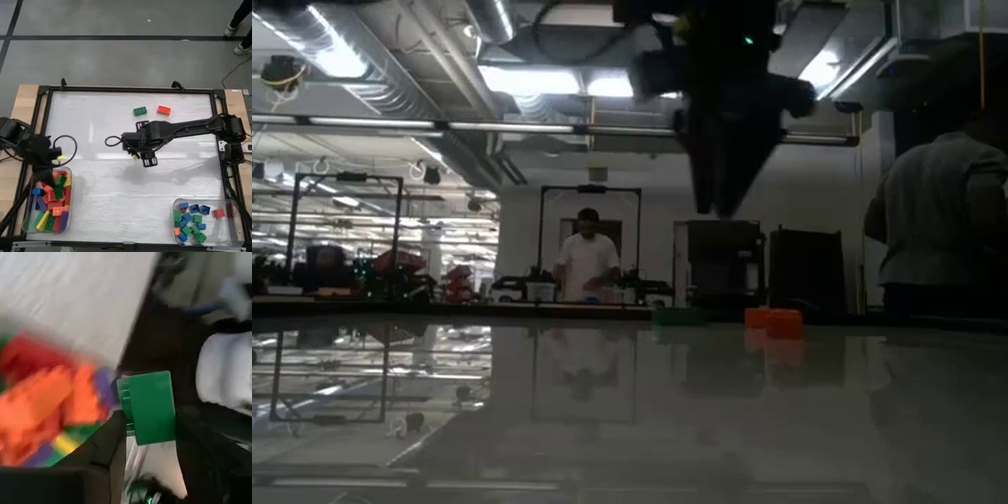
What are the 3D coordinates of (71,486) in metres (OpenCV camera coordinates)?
(-0.009, 0.018, 0.036)

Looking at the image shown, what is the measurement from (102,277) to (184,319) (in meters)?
0.547

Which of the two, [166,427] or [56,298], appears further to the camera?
[56,298]

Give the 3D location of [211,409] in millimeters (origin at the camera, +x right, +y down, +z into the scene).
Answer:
(335, 122, 886)

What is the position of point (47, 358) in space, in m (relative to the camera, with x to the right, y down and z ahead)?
(-0.072, -0.018, 0.206)

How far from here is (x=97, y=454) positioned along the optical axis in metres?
0.064

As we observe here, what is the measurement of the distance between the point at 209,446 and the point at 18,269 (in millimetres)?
259

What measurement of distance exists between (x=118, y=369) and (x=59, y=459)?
0.591ft

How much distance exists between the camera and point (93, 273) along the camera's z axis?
1.024 feet

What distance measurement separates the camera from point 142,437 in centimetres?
10.1

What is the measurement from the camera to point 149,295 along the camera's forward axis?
1.366 ft

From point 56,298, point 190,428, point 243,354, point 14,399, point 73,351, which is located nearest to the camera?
point 190,428

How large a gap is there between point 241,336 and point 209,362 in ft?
0.431

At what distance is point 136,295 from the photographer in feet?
1.281

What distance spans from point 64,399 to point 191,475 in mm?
186

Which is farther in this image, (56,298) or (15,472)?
(56,298)

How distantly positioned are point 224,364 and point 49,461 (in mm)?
659

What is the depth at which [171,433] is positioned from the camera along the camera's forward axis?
0.100 meters

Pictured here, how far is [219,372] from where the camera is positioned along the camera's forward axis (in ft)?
2.508

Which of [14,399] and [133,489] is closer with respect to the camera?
[14,399]

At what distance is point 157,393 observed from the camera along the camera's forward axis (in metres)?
0.101

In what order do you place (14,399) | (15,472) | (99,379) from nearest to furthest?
(15,472), (14,399), (99,379)

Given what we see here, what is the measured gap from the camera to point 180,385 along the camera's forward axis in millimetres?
865
